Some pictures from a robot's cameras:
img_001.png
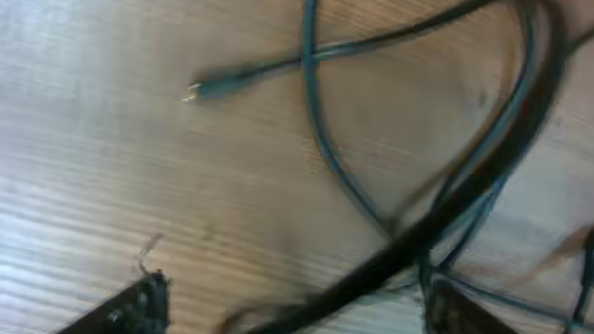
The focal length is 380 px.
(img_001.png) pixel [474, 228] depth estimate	23.5 centimetres
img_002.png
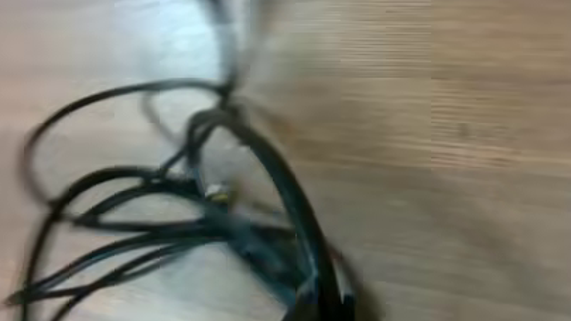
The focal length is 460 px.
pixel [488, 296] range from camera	27.3 centimetres
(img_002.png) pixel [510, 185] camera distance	25.9 centimetres
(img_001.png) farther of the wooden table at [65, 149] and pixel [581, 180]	pixel [581, 180]
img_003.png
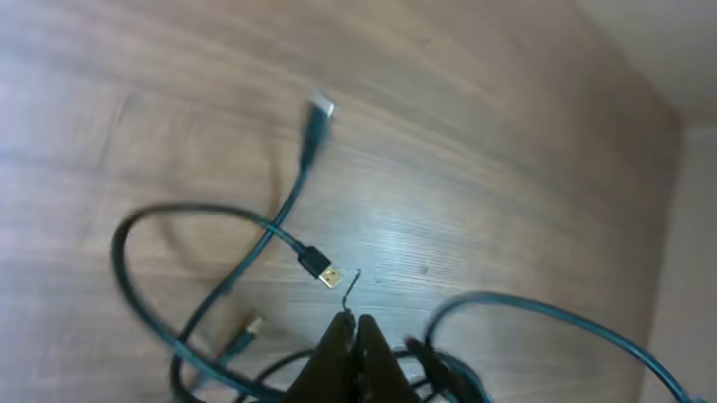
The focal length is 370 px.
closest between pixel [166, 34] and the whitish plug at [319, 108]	pixel [166, 34]
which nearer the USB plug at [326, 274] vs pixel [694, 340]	the USB plug at [326, 274]
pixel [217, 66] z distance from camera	23.4 centimetres
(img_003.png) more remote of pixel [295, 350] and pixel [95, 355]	pixel [295, 350]
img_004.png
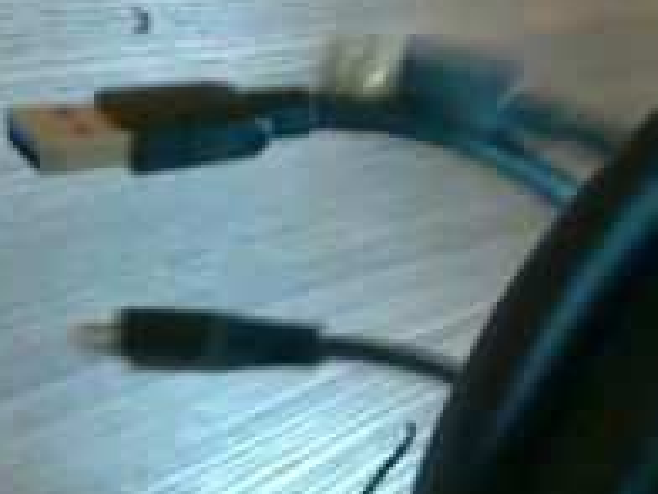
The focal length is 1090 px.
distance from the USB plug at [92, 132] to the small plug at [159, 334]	7.1 centimetres
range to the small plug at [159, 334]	36.2 centimetres
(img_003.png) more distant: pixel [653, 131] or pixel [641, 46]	pixel [653, 131]
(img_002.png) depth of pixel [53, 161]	40.4 centimetres
